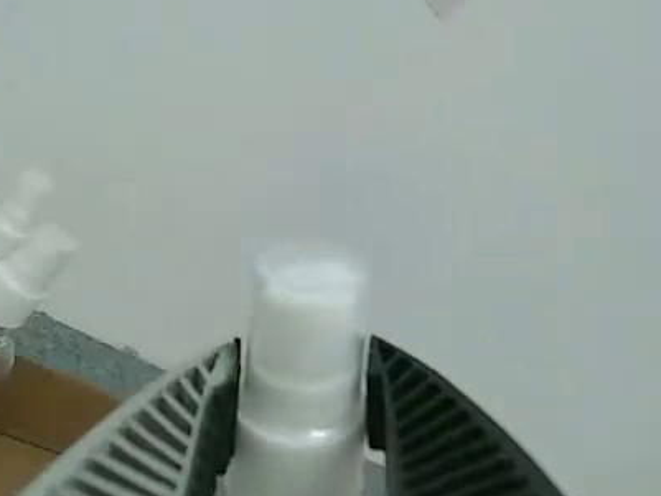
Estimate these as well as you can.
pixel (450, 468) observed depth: 3.7 inches
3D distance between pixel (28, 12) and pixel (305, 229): 9.4 inches
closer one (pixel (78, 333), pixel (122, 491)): Pixel (122, 491)
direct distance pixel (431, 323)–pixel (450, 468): 22.3 inches
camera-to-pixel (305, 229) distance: 22.3 inches
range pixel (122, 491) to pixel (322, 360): 1.5 inches
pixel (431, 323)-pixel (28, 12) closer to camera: Pixel (28, 12)
